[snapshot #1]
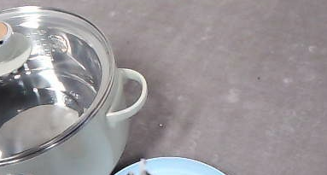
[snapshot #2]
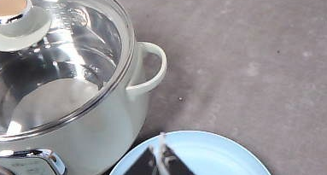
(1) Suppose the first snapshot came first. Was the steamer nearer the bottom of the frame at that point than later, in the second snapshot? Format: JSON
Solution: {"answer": "yes"}
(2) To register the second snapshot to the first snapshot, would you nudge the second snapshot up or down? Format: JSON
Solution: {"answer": "down"}
